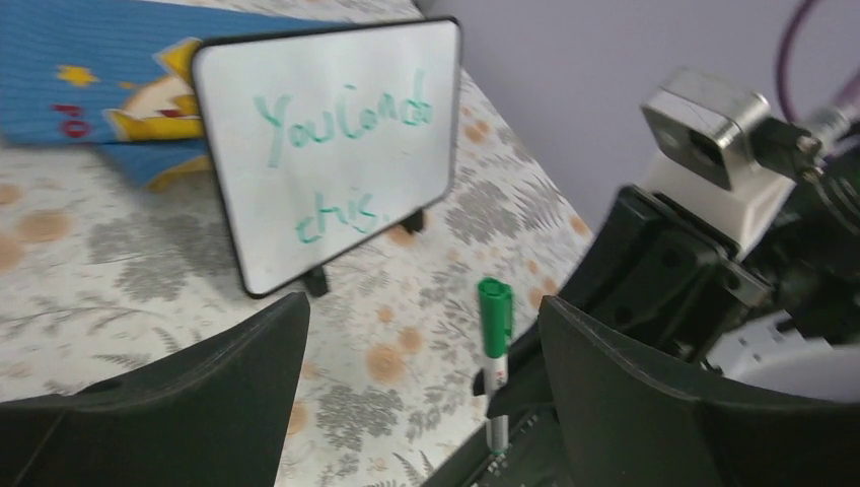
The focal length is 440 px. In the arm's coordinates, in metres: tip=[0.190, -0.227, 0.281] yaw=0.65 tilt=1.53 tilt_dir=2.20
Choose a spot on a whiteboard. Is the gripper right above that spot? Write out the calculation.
Whiteboard: at (330, 101)
Going straight down, the gripper lands at: (258, 456)
Error right in the image: about -0.030 m (measured in the arm's xy plane; from this camera angle, the point appears right of the landing spot)
Error up in the image: about 0.244 m
Image right, in the arm's axes = (cos(yaw), sin(yaw)) = (cos(0.65), sin(0.65)) = (0.796, 0.605)
Image up, in the arm's axes = (-sin(yaw), cos(yaw)) = (-0.605, 0.796)
Move = error right * image right + error up * image up = -0.030 * (0.796, 0.605) + 0.244 * (-0.605, 0.796) = (-0.172, 0.176) m
Goal = tip + move = (0.190, -0.227) + (-0.172, 0.176) = (0.018, -0.051) m
Length of the move = sqrt((-0.172)^2 + 0.176^2) = 0.246 m
Lined up (within 0.02 m)? 0.246 >= 0.02, so no
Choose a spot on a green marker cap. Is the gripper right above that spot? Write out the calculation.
Green marker cap: at (494, 291)
Going straight down, the gripper lands at: (258, 456)
Error right in the image: about 0.032 m
Error up in the image: about 0.016 m
Image right, in the arm's axes = (cos(yaw), sin(yaw)) = (cos(0.65), sin(0.65)) = (0.796, 0.605)
Image up, in the arm's axes = (-sin(yaw), cos(yaw)) = (-0.605, 0.796)
Move = error right * image right + error up * image up = 0.032 * (0.796, 0.605) + 0.016 * (-0.605, 0.796) = (0.016, 0.032) m
Goal = tip + move = (0.190, -0.227) + (0.016, 0.032) = (0.206, -0.195) m
Length of the move = sqrt(0.016^2 + 0.032^2) = 0.036 m
Lined up (within 0.02 m)? 0.036 >= 0.02, so no
